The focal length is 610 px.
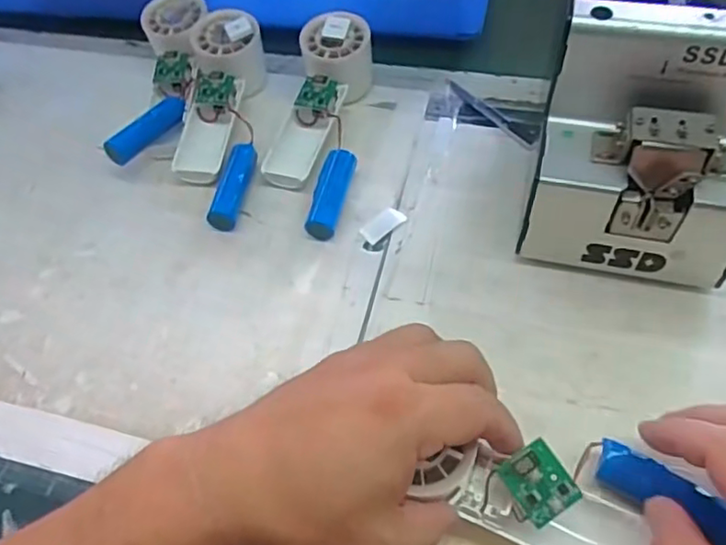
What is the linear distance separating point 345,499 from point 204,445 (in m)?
0.065

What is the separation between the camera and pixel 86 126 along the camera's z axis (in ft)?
1.678

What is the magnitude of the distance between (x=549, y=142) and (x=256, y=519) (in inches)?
10.52

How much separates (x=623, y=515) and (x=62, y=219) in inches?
16.57

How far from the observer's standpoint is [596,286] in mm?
402

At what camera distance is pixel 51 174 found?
1.592 feet

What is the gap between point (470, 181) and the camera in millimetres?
462

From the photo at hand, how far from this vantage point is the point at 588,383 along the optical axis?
1.187 ft

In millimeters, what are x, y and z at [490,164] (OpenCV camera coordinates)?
(98, -84, 470)

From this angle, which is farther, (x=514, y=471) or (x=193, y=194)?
(x=193, y=194)

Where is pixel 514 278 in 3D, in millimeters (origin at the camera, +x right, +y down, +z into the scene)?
(101, 4, 409)

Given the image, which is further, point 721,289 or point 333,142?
point 333,142

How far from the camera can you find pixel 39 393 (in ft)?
1.236

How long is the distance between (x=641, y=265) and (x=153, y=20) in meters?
0.433

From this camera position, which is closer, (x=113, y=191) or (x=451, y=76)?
(x=113, y=191)

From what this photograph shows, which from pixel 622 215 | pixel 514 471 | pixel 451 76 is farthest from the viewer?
pixel 451 76

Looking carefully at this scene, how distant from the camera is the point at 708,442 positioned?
25.9cm

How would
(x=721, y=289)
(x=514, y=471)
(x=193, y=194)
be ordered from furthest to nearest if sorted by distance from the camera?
(x=193, y=194) > (x=721, y=289) > (x=514, y=471)

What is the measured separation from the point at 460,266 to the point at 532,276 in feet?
0.156

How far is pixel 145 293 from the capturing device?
0.417m

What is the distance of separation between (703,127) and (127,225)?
1.258ft

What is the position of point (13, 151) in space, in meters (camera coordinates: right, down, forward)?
(-0.291, -0.101, 0.501)

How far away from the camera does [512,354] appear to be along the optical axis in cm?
37.7
